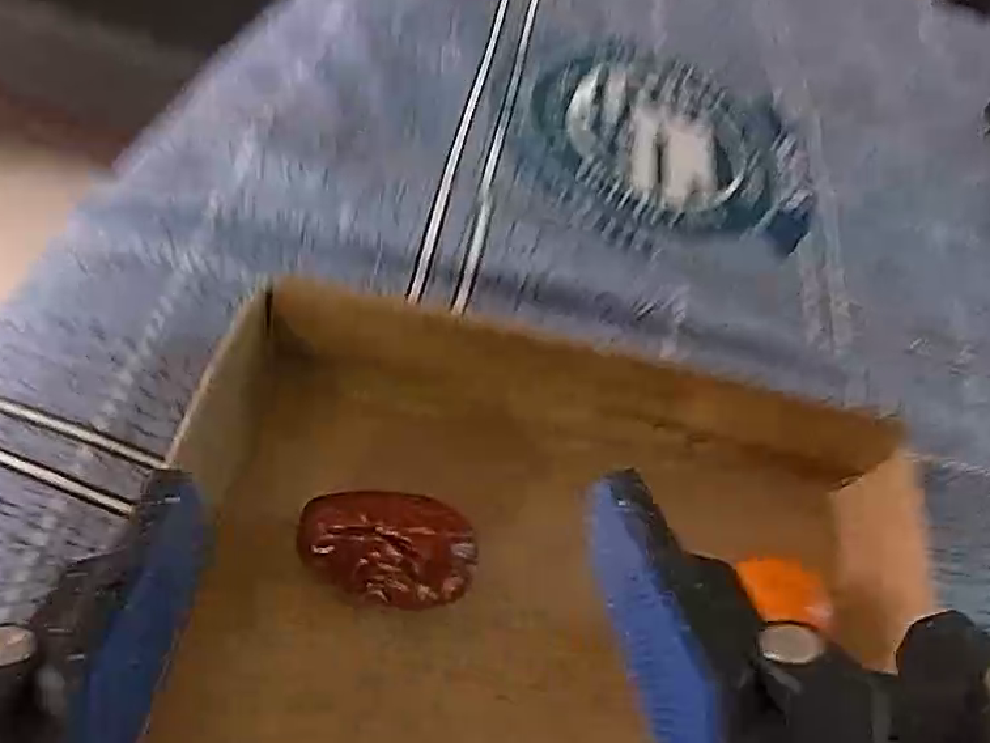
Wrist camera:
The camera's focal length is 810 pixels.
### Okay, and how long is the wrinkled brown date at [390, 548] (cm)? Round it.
Around 4 centimeters.

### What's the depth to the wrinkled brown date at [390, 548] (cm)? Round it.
Around 19 centimeters.

